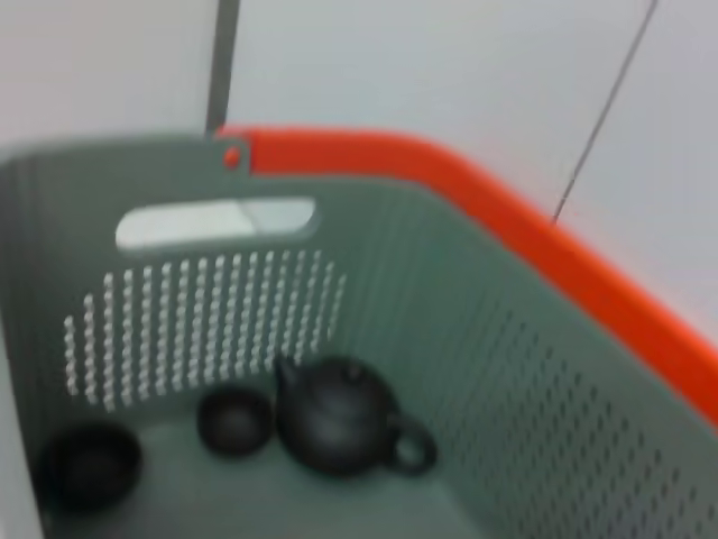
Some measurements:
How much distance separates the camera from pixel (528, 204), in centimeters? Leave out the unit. 37.6
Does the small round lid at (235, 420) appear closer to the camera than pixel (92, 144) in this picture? no
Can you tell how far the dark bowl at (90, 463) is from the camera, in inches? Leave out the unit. 15.1
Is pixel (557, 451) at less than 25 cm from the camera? no
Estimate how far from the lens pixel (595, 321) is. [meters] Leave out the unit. 0.331
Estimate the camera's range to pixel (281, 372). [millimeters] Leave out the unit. 437
